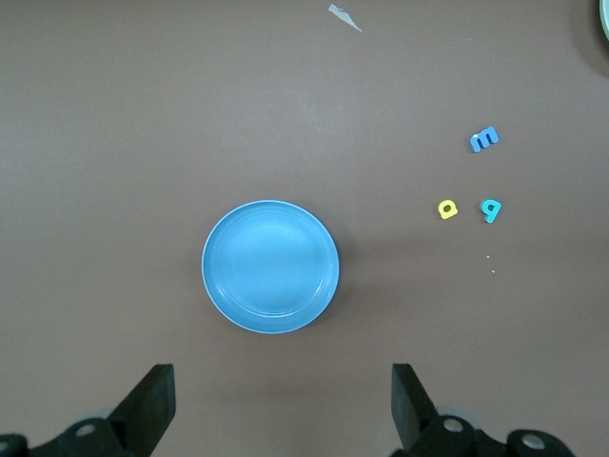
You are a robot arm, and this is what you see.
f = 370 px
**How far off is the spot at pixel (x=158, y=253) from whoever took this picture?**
approx. 553 mm

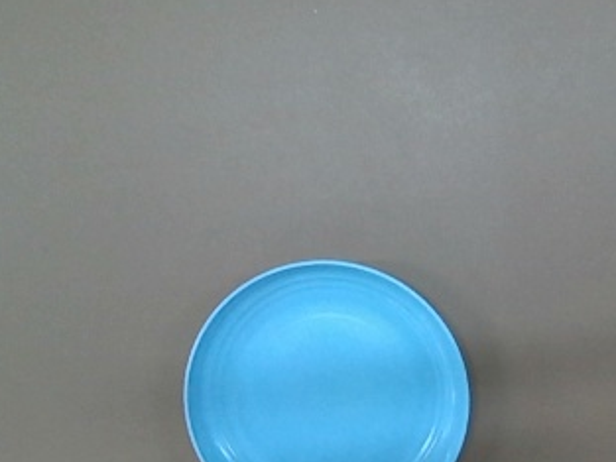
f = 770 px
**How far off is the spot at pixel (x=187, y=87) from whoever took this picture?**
approx. 548 mm

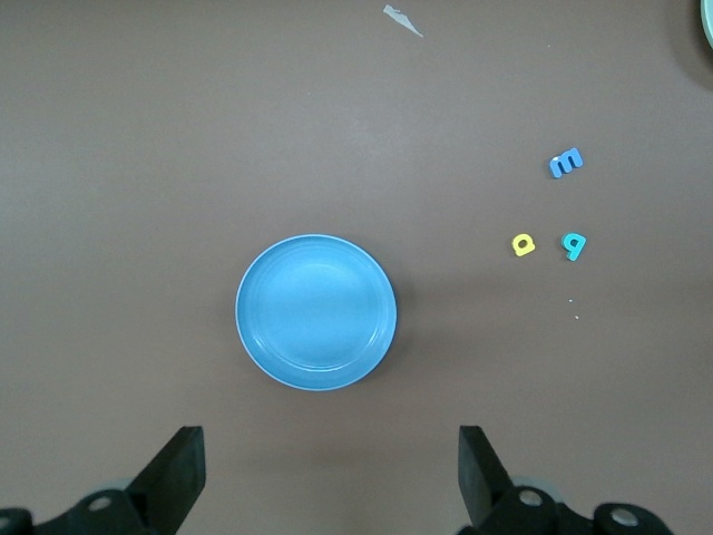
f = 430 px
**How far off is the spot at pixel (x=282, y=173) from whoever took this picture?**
approx. 525 mm

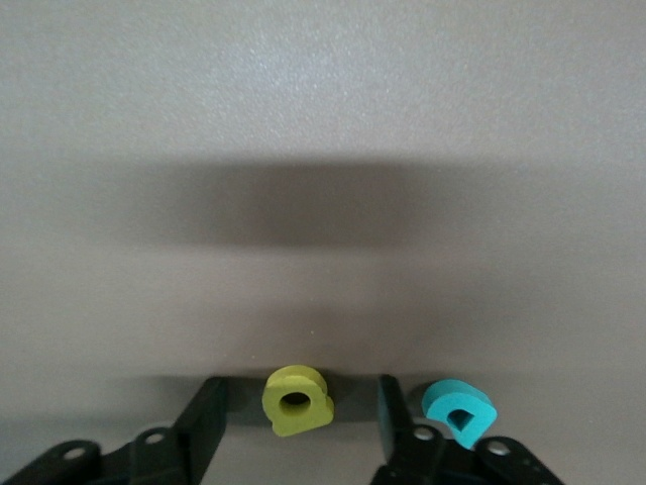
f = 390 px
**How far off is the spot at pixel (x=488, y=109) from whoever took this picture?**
approx. 125 mm

